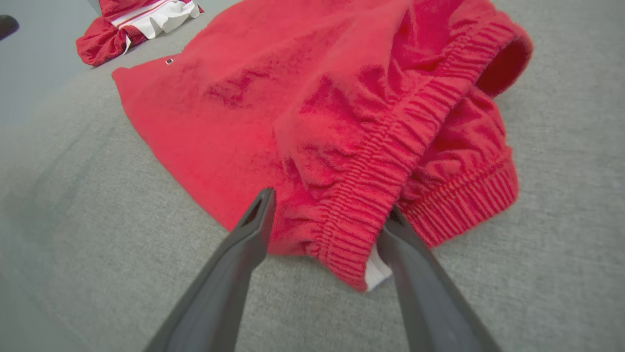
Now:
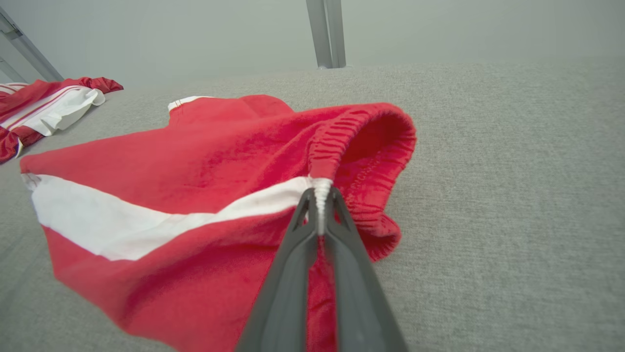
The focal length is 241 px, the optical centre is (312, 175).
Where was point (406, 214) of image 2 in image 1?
[568, 69]
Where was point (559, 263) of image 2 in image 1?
out of view
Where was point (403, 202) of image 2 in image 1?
[562, 61]
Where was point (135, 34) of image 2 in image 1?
out of view
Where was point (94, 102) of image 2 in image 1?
[191, 14]
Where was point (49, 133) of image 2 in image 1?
[153, 35]
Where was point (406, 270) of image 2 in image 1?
[578, 105]
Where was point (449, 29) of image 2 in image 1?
out of view
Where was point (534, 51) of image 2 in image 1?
out of view
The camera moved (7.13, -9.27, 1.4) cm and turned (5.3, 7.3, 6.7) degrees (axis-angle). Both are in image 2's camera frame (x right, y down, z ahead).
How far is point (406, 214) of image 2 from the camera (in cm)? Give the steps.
In image 1: (568, 69)
Lens distortion: too large to triangulate
Depth by eye ~ 15.1 cm
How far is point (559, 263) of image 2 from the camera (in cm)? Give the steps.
In image 1: out of view, so can't triangulate
Depth by eye ~ 12.0 cm
